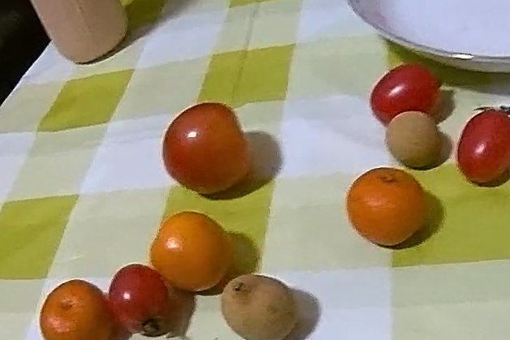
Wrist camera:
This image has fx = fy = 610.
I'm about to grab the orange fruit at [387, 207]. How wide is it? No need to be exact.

33 millimetres.

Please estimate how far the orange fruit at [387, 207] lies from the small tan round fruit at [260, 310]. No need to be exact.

66 millimetres.

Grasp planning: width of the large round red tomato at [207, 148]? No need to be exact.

40 millimetres.

